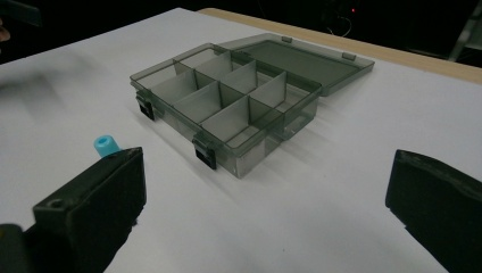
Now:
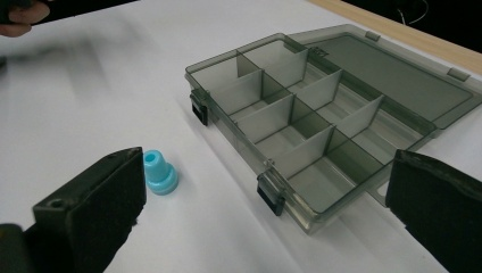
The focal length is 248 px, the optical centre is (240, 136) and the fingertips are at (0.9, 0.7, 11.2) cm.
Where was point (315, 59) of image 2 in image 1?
[239, 58]
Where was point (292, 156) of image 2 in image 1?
[220, 124]
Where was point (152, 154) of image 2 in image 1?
[104, 138]
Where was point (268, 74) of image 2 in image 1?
[198, 71]
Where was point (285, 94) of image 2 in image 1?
[213, 83]
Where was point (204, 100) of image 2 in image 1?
[147, 97]
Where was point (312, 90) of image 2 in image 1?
[234, 77]
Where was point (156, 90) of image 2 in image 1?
[108, 102]
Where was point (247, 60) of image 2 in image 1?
[182, 65]
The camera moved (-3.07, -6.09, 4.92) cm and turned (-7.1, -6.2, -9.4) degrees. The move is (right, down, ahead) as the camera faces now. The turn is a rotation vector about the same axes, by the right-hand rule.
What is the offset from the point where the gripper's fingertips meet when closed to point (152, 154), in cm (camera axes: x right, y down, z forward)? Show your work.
Same point in image 1: (104, 138)
Lens distortion: small
With the camera's turn undone = (104, 138) rotated by (7.1, 6.2, 9.4) degrees = (140, 89)
Disparity in y = 89 - 154 = -65 px
Pixels from centre = 89 - 136 = -47 px
Depth = (focal length * move down - pixels from centre * move ahead) / disparity = (248 * (-6.09) - (-47) * 4.92) / (-65) = (-1510.32 - (-231.24)) / (-65) = -1279.08 / (-65) = 19.7 cm
Right of the camera = (x - centre x) * depth / focal length = (152 - 240) * 19.7 / 248 = -7.0 cm
Down from the camera = (y - centre y) * depth / focal length = (154 - 136) * 19.7 / 248 = 1.4 cm
Offset = (right, down, depth) - fingertips = (-7.0, 1.4, 19.7) - (0.9, 0.7, 11.2) = (-7.9, 0.7, 8.5) cm
Between the fingers? no
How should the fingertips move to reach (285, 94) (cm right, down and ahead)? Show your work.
Same point in image 1: (213, 83)
Lens distortion: small
With the camera's turn undone = (213, 83) rotated by (7.1, 6.2, 9.4) degrees = (251, 49)
Disparity in y = 49 - 94 = -45 px
Pixels from centre = 49 - 136 = -87 px
Depth = (focal length * move down - pixels from centre * move ahead) / disparity = (248 * (-6.09) - (-87) * 4.92) / (-45) = (-1510.32 - (-428.04)) / (-45) = -1082.28 / (-45) = 24.1 cm
Right of the camera = (x - centre x) * depth / focal length = (285 - 240) * 24.1 / 248 = 4.4 cm
Down from the camera = (y - centre y) * depth / focal length = (94 - 136) * 24.1 / 248 = -4.1 cm
Offset = (right, down, depth) - fingertips = (4.4, -4.1, 24.1) - (0.9, 0.7, 11.2) = (3.5, -4.8, 12.9) cm
Between the fingers? no
